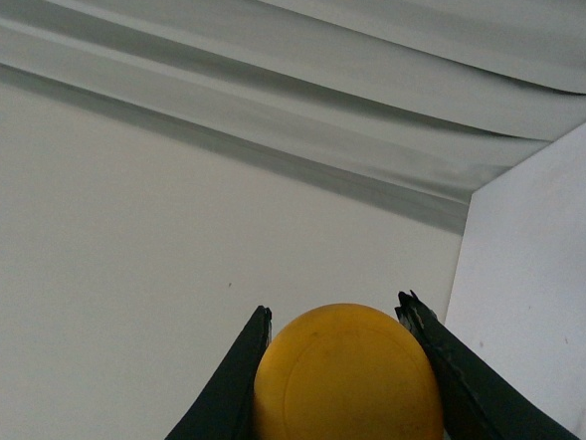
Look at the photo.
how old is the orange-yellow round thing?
Can't tell its age from the photo.
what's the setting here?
Indoors, by plain pale walls
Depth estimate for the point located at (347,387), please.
7.1 cm.
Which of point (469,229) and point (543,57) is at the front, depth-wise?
Point (543,57).
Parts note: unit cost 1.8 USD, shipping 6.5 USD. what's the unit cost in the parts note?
The unit cost is 1.8 USD.
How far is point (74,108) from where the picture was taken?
78.8 cm.
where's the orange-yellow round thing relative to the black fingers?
It's between the two black fingers.
